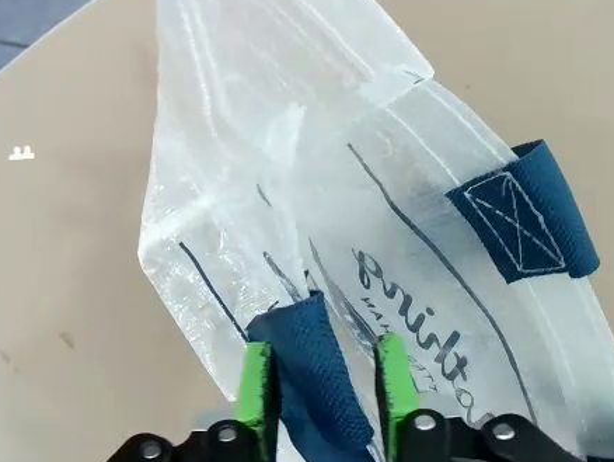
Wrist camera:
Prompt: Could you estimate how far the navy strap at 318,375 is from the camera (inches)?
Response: 5.4

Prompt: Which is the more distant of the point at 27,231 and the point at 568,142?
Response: point at 568,142

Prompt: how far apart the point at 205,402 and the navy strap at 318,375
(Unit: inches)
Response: 9.9

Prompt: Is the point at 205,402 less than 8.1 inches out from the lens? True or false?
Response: false

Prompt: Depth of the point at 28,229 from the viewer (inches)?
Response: 13.1

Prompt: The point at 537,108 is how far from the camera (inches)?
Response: 15.0

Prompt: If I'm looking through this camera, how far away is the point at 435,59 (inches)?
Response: 14.4

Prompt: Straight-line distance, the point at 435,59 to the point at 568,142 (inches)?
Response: 5.4

